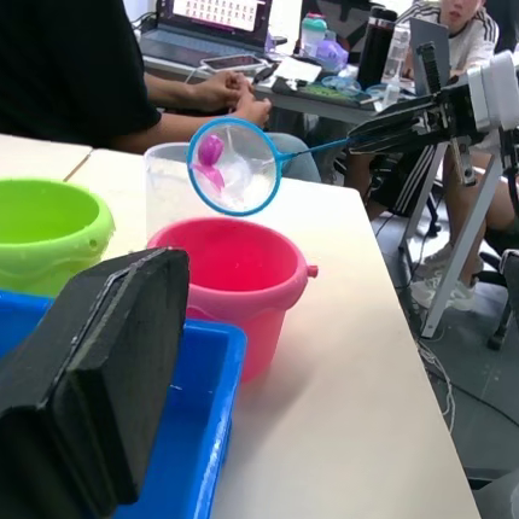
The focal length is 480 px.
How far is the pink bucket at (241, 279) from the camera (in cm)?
33.5
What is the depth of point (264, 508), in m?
0.264
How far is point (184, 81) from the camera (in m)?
1.037
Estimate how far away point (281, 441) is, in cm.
30.9
